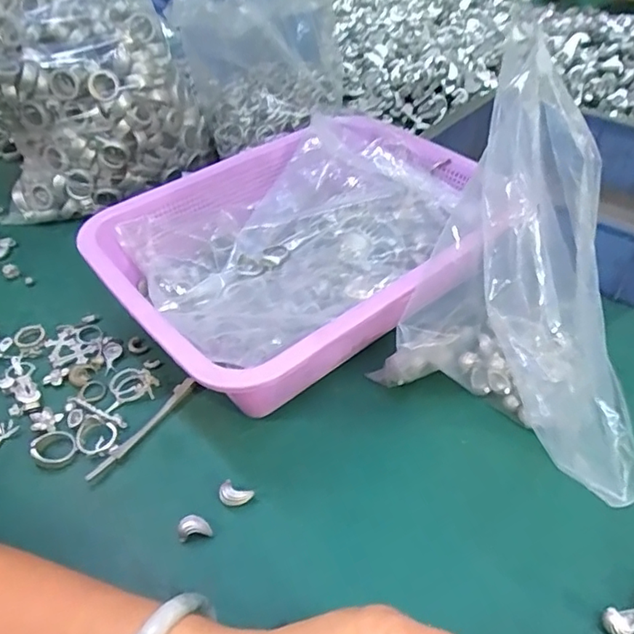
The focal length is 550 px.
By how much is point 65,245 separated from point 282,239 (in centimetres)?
22.3

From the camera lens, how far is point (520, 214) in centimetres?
25.8

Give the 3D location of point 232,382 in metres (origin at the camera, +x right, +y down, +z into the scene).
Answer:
(-0.047, 0.036, 0.303)

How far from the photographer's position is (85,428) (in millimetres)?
374

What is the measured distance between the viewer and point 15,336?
0.43 meters

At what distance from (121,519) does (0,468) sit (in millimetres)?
96

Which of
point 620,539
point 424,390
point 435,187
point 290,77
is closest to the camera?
point 620,539

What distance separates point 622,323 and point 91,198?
487 millimetres

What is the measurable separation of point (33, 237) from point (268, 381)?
355mm

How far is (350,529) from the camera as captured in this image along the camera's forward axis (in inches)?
12.89

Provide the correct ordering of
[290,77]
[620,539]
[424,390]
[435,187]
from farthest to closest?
[290,77], [435,187], [424,390], [620,539]

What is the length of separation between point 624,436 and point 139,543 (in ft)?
0.85

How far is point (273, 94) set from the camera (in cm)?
57.0

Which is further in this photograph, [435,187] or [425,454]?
[435,187]

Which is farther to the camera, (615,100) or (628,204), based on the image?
(615,100)

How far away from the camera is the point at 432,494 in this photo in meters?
0.34

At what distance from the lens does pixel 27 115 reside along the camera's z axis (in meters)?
0.49

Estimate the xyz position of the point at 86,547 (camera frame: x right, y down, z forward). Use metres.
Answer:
(-0.133, 0.133, 0.317)

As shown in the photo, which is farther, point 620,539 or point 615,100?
point 615,100

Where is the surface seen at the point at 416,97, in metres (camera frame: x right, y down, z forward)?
(0.128, -0.280, 0.703)

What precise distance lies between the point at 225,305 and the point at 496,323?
206mm

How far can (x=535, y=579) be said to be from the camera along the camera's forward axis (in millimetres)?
303

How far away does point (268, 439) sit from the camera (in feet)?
1.20
